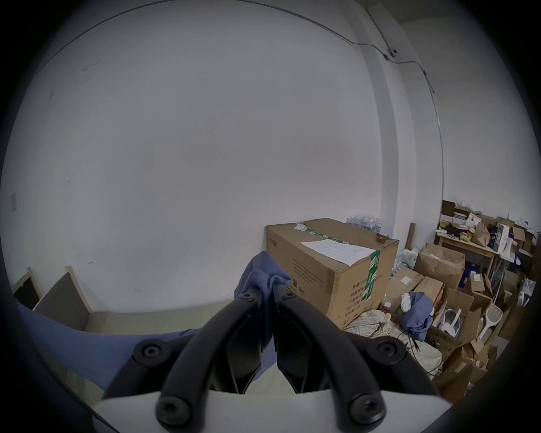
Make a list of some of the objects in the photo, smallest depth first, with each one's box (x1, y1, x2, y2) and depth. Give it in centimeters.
1. large cardboard box: [266, 218, 398, 329]; 52.6 cm
2. white paper sheet: [301, 239, 375, 266]; 59.2 cm
3. large cardboard box: [382, 268, 425, 313]; 77.5 cm
4. plastic water bottle pack: [347, 215, 381, 233]; 150.7 cm

